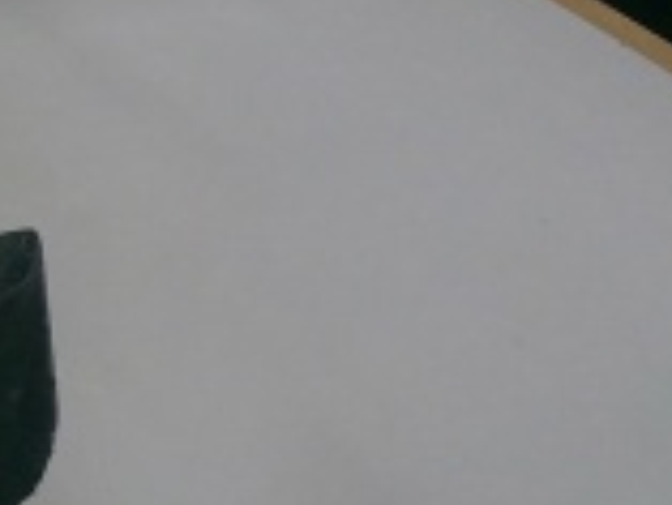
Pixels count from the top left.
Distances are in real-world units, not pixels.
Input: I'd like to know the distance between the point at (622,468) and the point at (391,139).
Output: Looks like 15.0 centimetres.
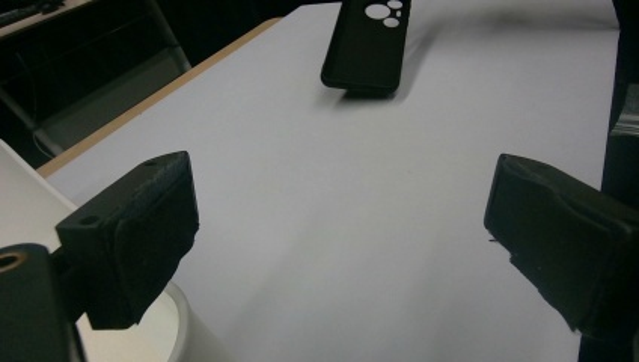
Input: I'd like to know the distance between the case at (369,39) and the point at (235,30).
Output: Looks like 243.4 centimetres.
